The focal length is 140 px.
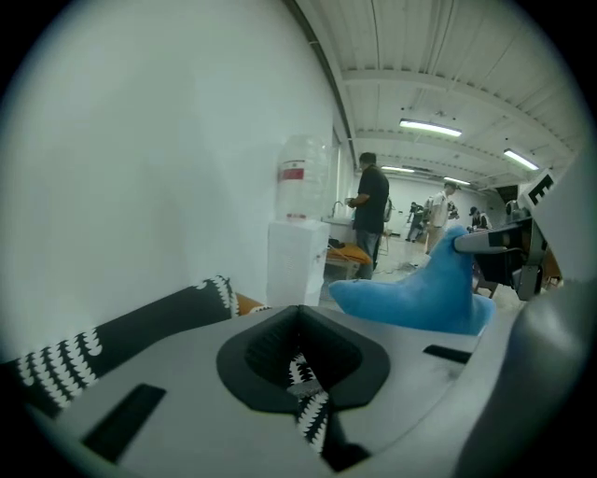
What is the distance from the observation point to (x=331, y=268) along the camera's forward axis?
89.71 inches

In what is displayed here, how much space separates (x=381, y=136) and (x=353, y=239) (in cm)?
325.3

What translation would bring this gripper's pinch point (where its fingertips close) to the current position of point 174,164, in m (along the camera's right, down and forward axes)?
(-0.388, -0.275, 0.220)

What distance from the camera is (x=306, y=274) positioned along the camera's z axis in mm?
782

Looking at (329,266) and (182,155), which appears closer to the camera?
(182,155)

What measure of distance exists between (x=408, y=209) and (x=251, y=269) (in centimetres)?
665.3

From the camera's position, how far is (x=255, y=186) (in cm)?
68.8

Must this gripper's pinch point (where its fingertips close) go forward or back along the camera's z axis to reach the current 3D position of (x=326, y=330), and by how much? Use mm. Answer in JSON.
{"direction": "back", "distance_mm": 34}

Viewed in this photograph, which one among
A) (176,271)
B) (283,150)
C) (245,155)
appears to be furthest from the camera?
(283,150)

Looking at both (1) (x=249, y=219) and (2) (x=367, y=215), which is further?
(2) (x=367, y=215)

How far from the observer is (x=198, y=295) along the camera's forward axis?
1.407 feet

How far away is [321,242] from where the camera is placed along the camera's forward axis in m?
0.86

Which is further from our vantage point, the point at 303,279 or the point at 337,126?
the point at 337,126

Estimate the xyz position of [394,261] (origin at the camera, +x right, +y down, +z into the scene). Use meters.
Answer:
(2.158, 0.580, 2.776)

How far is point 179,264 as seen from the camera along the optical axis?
399mm

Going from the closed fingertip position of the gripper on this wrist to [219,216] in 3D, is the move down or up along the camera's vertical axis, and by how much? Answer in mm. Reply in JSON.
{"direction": "up", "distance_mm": 134}

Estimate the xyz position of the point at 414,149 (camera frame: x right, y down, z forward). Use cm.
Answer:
(366.7, -269.5, 325.7)

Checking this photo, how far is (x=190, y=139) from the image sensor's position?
0.35 m

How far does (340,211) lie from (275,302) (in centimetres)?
199.5

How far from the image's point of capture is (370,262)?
143.5cm

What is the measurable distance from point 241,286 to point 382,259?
3.19m

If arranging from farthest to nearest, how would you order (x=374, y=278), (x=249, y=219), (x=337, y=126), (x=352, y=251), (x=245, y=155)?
(x=337, y=126) > (x=374, y=278) > (x=352, y=251) > (x=249, y=219) > (x=245, y=155)

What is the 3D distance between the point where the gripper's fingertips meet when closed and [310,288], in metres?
0.80

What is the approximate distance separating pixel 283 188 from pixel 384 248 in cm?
407.4

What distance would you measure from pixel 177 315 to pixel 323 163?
98.7 centimetres

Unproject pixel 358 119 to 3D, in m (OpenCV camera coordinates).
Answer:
(1.442, -2.728, 2.621)

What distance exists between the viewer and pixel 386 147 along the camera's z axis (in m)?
3.70
